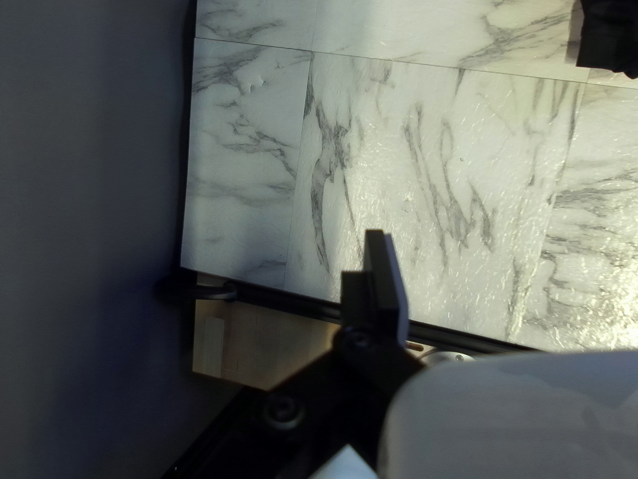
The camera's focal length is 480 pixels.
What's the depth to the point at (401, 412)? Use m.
Roughly 0.075 metres.
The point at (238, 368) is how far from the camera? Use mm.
It's roughly 714 millimetres from the lens.
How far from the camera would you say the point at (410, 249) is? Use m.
Depth: 0.596 metres.
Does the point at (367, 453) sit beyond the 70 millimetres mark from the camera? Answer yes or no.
yes
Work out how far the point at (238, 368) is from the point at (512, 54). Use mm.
roughly 547 millimetres
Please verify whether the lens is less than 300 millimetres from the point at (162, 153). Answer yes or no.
no
